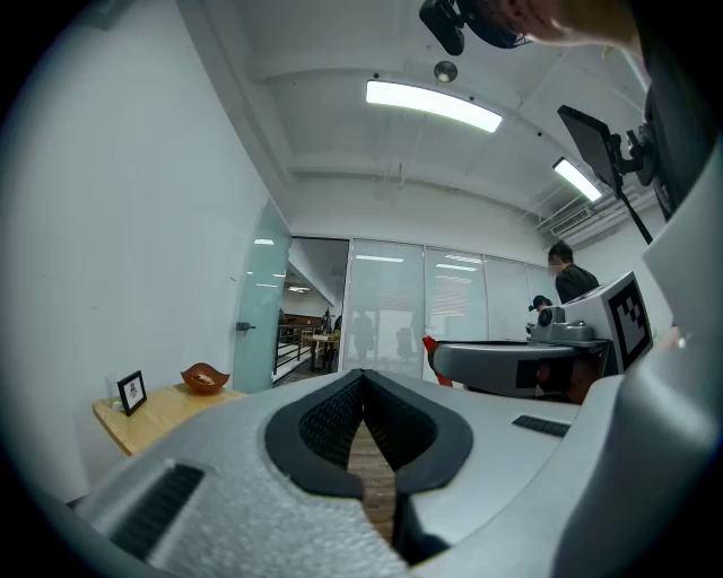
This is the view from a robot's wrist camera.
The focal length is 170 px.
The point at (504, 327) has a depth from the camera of two hundred twenty-seven centimetres.
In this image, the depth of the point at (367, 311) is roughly two hundred twenty-three centimetres.
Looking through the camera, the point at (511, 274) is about two hundred forty-seven centimetres away.
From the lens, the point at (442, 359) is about eleven centimetres away.
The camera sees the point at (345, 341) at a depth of two hundred twelve centimetres.
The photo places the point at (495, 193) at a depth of two hundred thirty-one centimetres.
